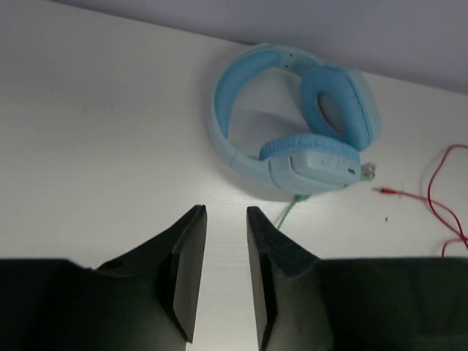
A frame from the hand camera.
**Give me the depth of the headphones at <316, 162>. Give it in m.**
0.285 metres.

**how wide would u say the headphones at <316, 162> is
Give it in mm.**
188 millimetres.

